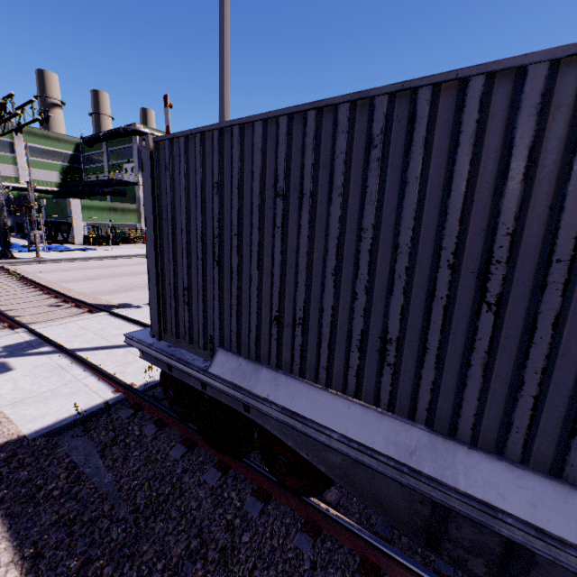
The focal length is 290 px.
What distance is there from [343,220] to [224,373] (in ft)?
6.68

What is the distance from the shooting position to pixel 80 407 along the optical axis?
486 cm

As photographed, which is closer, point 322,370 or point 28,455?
point 322,370

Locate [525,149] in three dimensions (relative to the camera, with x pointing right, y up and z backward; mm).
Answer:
(1330, 783, -1621)

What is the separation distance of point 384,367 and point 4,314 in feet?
37.4

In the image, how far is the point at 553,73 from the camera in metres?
1.53

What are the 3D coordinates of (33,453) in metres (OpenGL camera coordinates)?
(-3.41, -2.21, -3.86)

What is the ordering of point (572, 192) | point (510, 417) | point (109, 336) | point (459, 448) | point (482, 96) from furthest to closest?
1. point (109, 336)
2. point (459, 448)
3. point (510, 417)
4. point (482, 96)
5. point (572, 192)

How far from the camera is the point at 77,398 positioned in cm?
507

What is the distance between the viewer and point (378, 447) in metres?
2.21

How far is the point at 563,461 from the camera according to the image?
5.67 ft

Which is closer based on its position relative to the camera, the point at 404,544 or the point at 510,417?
the point at 510,417

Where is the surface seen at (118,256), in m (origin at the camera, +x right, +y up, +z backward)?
(-14.43, 2.72, -24.50)

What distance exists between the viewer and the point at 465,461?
6.42 ft

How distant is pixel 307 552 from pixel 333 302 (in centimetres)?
252

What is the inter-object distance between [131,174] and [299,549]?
142ft

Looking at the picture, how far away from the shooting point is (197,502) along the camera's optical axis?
3.36 metres

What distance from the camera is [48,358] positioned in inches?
254

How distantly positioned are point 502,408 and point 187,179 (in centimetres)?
356

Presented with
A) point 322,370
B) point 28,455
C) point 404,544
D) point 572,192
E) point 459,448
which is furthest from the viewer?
point 28,455

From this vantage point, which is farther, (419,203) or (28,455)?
(28,455)

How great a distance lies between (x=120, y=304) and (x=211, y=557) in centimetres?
1083

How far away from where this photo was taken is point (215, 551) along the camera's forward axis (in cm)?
289
